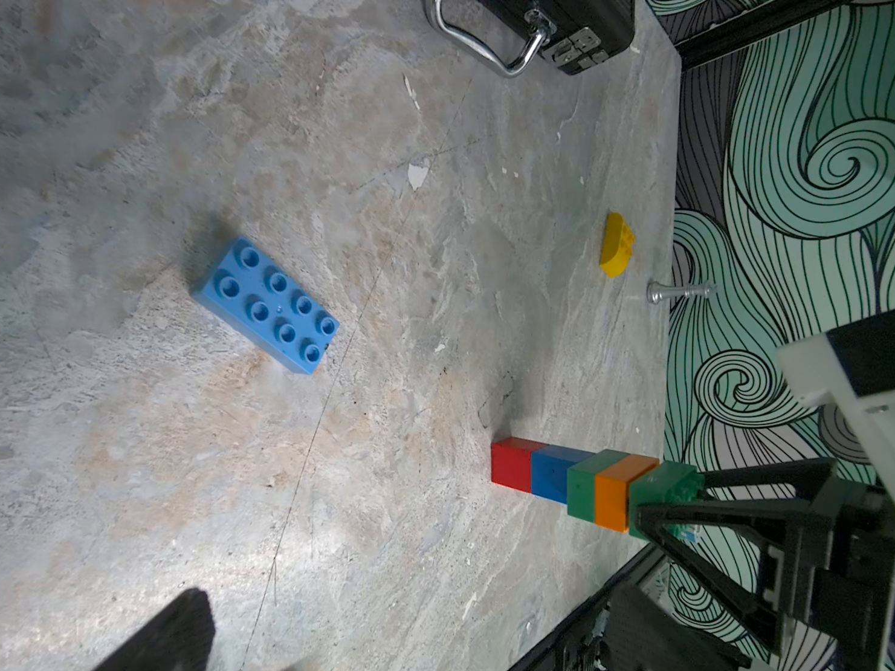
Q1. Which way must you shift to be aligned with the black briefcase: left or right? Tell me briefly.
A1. Right, judging by the image.

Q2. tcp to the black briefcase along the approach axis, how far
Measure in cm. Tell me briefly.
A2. That'd be 35.2 centimetres.

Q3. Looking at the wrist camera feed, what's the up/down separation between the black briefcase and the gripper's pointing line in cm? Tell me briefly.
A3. Around 16.9 centimetres up, I think.

